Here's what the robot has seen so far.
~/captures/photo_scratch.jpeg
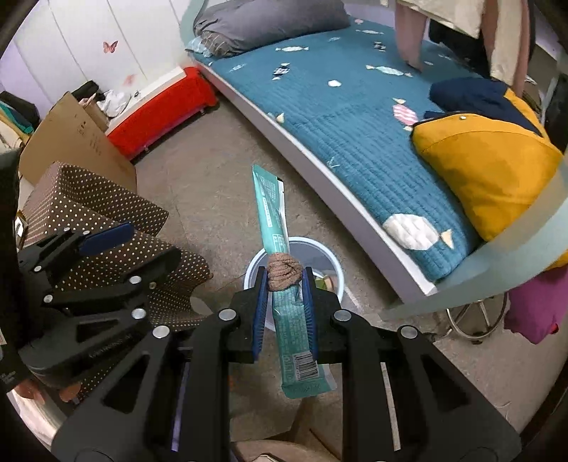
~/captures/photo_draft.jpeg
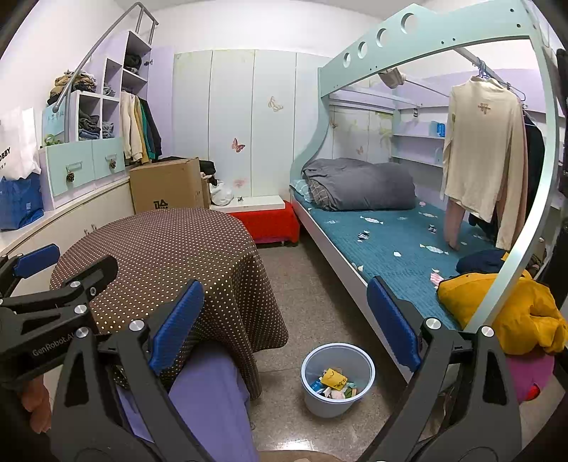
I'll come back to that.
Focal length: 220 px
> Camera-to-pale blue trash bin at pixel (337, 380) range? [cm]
Approximately 64.9 cm.
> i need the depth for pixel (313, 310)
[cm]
About 120.6 cm.
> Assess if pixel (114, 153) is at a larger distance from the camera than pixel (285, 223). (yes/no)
no
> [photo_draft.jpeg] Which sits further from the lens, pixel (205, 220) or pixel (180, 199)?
Probably pixel (180, 199).
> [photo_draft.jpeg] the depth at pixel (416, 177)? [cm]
About 191.9 cm from the camera.
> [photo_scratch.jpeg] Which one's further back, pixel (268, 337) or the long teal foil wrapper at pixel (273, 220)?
Pixel (268, 337) sits farther back.
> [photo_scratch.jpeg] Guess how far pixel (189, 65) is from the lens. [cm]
About 127.8 cm.
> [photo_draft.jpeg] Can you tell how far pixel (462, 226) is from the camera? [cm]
Depth: 123.2 cm.
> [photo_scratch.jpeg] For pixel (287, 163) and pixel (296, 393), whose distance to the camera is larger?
Pixel (287, 163) is more distant.
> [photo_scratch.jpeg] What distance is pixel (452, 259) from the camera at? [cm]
Pixel (452, 259) sits about 28.9 cm away.
